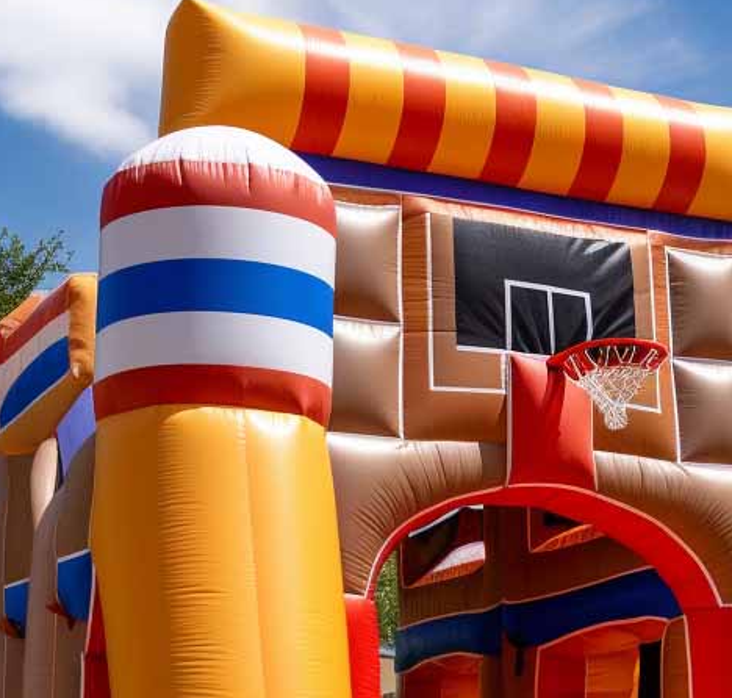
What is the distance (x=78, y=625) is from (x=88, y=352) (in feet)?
4.86

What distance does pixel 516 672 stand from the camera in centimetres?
986

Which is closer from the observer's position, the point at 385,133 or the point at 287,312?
the point at 287,312

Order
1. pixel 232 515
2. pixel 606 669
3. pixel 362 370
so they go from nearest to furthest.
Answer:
pixel 232 515 → pixel 362 370 → pixel 606 669

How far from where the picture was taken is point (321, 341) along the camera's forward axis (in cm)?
621

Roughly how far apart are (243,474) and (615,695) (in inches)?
191

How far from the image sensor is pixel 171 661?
5.46 metres

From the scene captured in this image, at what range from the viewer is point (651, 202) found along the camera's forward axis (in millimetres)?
8043

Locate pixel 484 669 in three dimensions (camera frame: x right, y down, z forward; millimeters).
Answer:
(766, 2078, 10179)

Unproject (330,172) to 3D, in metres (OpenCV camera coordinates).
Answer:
(-0.16, -0.80, 7.43)

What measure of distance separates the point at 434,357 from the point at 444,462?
1.61 feet

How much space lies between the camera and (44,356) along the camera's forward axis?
825 centimetres

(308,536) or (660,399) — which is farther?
(660,399)

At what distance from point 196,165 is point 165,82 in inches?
54.6

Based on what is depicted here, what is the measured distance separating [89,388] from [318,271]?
1.78m

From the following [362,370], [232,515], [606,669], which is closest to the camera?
[232,515]

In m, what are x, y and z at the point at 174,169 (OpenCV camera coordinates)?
(-0.72, -0.67, 6.10)

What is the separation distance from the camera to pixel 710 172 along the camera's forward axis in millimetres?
8150

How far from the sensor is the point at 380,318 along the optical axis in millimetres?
7197

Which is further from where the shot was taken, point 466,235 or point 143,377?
point 466,235

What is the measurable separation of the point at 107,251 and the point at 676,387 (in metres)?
3.00

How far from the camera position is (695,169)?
26.6 feet

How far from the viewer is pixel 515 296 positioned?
7531 millimetres
